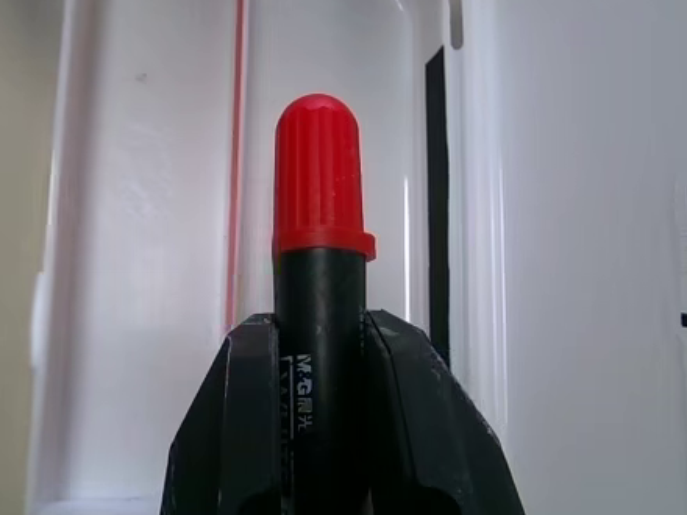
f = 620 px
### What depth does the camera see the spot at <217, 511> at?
0.072 m

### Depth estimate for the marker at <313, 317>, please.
0.111 m

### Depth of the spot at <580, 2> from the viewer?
0.137 m

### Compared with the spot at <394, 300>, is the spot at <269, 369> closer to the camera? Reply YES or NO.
YES

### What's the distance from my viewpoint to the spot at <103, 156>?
0.137 m

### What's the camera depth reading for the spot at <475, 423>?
0.089 m

